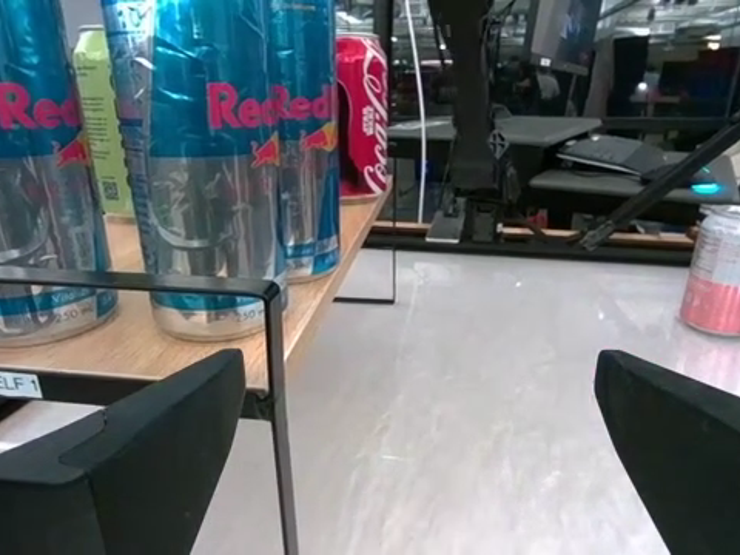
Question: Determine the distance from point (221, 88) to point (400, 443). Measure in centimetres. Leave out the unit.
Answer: 27.1

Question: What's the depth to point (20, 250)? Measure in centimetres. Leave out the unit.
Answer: 16.2

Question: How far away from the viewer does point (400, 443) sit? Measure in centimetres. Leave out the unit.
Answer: 34.8

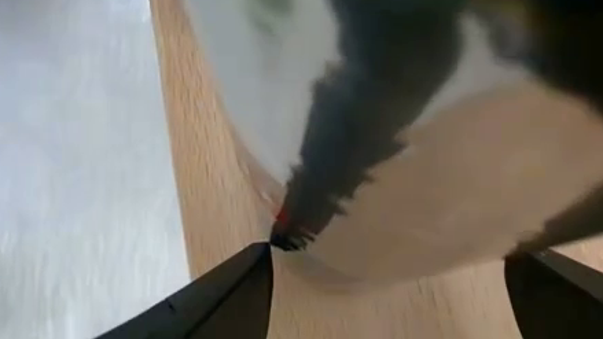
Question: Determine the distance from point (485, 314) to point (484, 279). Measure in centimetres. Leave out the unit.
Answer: 1.1

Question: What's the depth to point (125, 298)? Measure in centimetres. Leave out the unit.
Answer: 27.3

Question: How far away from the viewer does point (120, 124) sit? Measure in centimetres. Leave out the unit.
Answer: 30.6

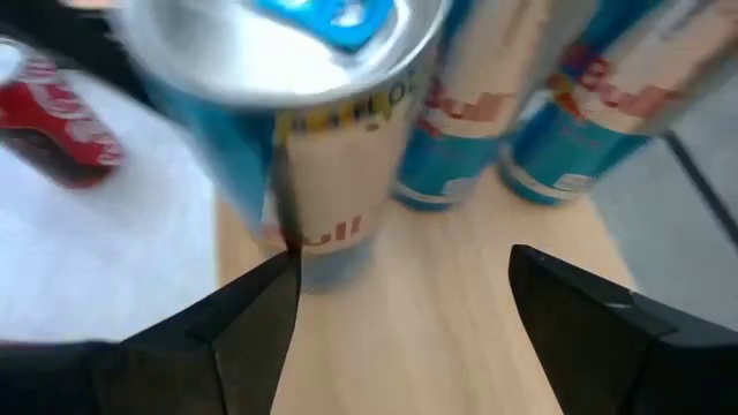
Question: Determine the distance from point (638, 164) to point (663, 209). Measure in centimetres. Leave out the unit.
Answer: 19.8

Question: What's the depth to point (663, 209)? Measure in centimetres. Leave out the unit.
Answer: 136.8

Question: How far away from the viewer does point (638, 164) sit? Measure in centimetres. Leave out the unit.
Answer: 145.2

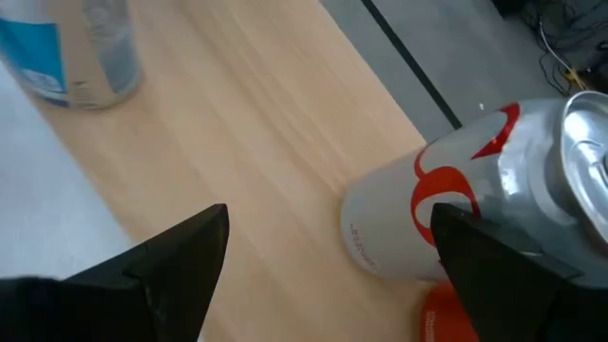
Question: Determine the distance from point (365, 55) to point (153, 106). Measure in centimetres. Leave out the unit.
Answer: 159.0

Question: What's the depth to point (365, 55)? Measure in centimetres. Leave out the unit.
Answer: 160.0

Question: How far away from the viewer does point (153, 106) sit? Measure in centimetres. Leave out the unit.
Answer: 17.1

